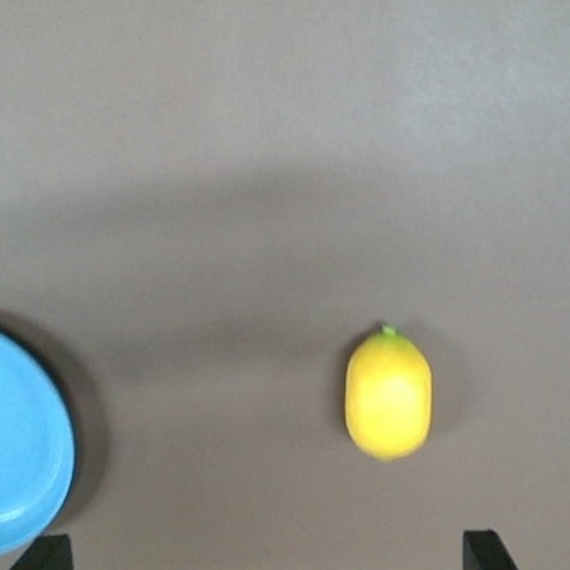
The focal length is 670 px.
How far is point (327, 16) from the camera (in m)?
0.43
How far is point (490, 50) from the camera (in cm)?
43.3
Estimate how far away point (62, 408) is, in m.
0.49
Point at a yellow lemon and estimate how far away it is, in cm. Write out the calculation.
Location: (387, 387)
Endpoints: (388, 326), (388, 459)
Span in pixels = 459 - 326 = 133 px
Physical span ≈ 9.0 cm
Depth = focal length * physical span / span in pixels = 670 * 9.0 / 133 = 45.3 cm
